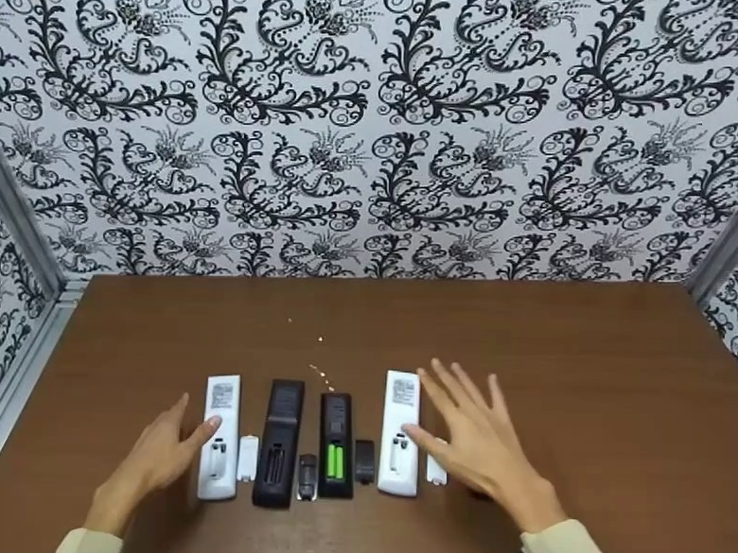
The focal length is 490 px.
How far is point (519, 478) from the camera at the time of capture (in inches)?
20.78

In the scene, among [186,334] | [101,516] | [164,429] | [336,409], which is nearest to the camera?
[101,516]

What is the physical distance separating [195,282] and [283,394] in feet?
1.04

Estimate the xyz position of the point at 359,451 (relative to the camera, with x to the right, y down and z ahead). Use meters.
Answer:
(-0.015, 0.240, 0.690)

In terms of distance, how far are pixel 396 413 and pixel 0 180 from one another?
731 millimetres

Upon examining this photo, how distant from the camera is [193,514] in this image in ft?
2.00

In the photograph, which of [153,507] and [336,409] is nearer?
[153,507]

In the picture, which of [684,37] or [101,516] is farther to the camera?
[684,37]

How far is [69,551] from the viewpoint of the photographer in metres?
0.42

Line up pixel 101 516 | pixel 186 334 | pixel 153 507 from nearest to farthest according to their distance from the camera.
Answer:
pixel 101 516, pixel 153 507, pixel 186 334

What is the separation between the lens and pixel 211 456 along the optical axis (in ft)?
2.13

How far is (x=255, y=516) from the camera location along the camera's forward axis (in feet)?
2.02

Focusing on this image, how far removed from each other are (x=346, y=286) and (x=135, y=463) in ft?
1.64

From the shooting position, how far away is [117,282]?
2.945ft

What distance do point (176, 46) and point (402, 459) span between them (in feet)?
2.01

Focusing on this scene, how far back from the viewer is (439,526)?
633 millimetres

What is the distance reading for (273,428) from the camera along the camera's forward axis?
692 mm

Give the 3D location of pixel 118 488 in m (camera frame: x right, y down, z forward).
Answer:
(-0.258, 0.220, 0.484)

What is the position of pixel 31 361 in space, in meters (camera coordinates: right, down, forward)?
(-0.575, 0.147, 0.776)

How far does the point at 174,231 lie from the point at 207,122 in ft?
0.79

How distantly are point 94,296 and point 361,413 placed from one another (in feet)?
1.80

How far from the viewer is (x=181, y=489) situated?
24.84 inches

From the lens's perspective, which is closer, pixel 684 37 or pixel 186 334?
pixel 684 37
